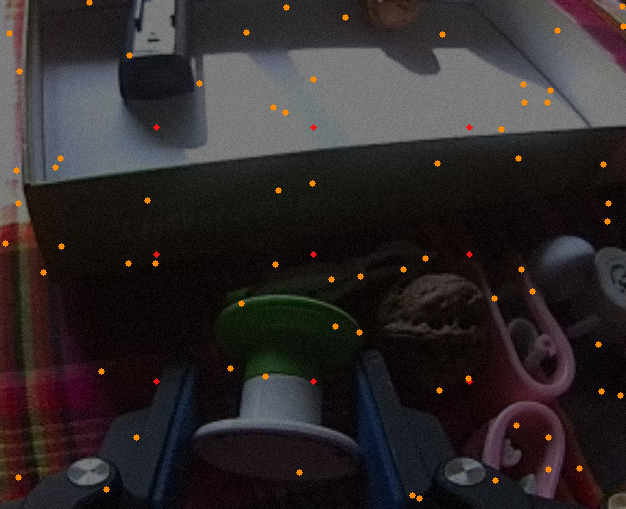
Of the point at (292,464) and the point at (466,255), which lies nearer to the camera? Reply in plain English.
Of the point at (466,255) and the point at (292,464), the one nearer the lens is the point at (292,464).

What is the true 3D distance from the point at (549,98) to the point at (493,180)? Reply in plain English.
The point at (549,98) and the point at (493,180) are 0.107 metres apart.

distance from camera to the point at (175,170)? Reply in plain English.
In this image, the depth of the point at (175,170) is roughly 0.116 metres.

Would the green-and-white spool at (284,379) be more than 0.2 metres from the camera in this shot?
no

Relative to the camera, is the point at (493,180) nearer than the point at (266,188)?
no

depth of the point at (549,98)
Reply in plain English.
The point at (549,98) lies at roughly 0.242 metres from the camera.

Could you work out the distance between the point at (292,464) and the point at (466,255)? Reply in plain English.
The straight-line distance between the point at (292,464) and the point at (466,255) is 0.095 metres.

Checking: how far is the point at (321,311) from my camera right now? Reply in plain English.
Seen from the camera, the point at (321,311) lies at a depth of 0.112 metres.

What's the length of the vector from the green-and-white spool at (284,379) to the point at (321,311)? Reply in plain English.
The straight-line distance between the green-and-white spool at (284,379) and the point at (321,311) is 0.016 metres.

